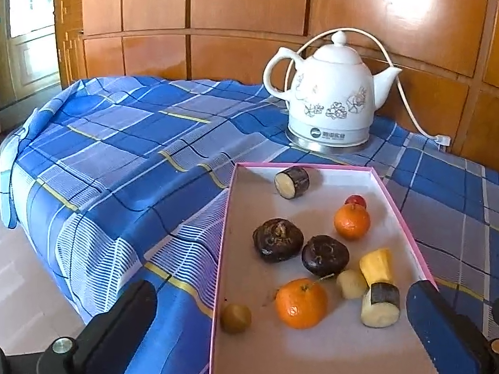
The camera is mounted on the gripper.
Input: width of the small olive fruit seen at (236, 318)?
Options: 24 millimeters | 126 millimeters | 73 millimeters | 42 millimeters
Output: 24 millimeters
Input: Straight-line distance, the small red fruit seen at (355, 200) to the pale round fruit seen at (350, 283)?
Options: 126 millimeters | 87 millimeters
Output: 126 millimeters
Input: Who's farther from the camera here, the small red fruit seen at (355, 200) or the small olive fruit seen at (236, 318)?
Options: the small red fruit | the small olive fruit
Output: the small red fruit
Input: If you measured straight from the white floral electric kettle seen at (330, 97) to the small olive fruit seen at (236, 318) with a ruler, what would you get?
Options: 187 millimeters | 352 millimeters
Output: 352 millimeters
